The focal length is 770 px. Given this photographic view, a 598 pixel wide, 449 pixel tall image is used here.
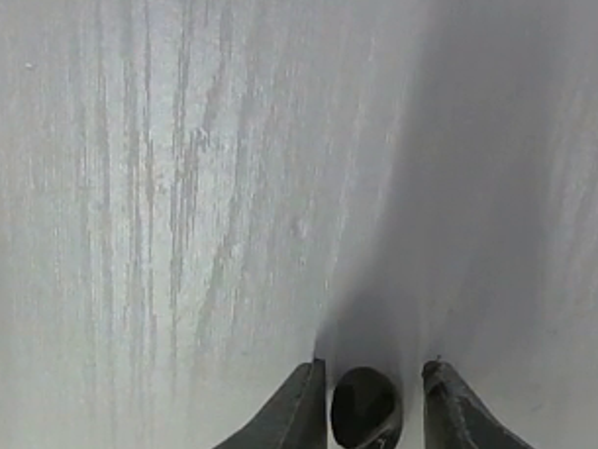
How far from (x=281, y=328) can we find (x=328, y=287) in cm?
1.3

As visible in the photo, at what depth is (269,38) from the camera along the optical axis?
0.13 metres

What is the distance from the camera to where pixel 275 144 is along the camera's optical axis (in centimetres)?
13.8

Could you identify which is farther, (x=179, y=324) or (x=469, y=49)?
(x=179, y=324)

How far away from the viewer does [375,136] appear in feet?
0.44

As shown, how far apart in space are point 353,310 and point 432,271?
0.02 metres

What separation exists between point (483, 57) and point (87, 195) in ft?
0.25

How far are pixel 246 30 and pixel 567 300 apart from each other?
0.246 feet

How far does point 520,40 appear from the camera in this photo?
125 mm

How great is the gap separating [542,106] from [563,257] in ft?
0.09

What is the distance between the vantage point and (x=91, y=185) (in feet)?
0.48

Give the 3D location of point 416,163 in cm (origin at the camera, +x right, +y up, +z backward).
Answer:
(2.1, 1.1, -13.4)

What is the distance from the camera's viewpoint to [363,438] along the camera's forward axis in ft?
0.47

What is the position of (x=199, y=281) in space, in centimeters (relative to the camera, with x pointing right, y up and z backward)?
(-1.9, -1.1, -14.9)

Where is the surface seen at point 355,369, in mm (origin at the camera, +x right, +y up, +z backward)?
(11, -29, -150)

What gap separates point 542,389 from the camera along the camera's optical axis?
14.5 centimetres

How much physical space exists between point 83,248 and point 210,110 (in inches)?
1.49

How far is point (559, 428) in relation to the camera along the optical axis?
0.15m

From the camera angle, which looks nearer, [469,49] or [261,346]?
[469,49]

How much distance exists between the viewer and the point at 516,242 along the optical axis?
136 mm

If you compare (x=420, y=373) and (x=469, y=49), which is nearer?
(x=469, y=49)
